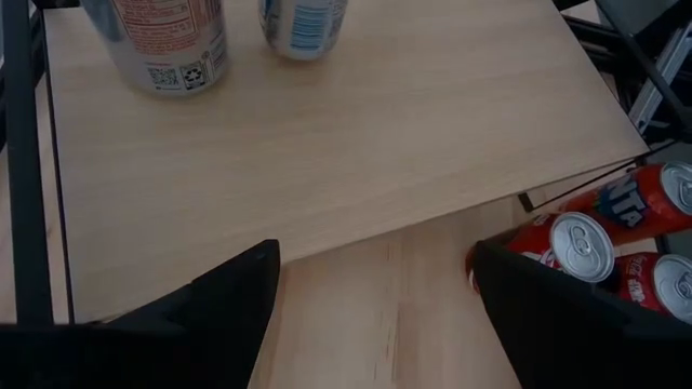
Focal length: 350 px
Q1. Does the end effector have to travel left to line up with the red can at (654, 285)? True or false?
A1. false

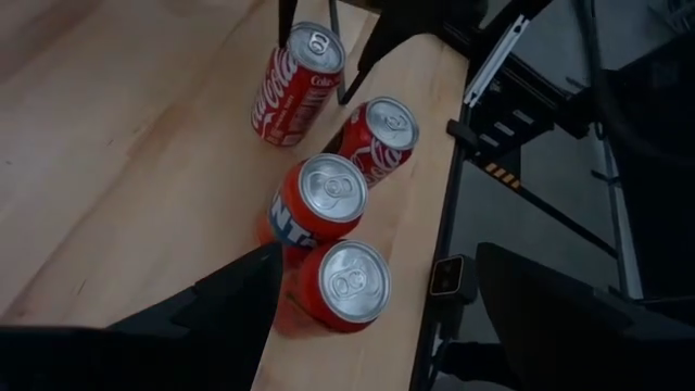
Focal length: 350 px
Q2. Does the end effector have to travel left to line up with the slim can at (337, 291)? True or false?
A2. true

